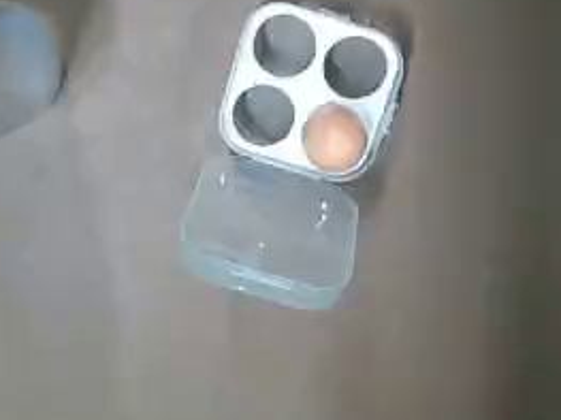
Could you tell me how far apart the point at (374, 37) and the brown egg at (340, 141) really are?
Roughly 0.068 m.
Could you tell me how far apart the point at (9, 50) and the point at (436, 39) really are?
Roughly 0.272 m.
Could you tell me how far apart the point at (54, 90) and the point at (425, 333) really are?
Roughly 0.314 m.
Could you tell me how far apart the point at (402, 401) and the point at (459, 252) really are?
Roughly 0.123 m.
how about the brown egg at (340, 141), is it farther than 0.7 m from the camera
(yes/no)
No.
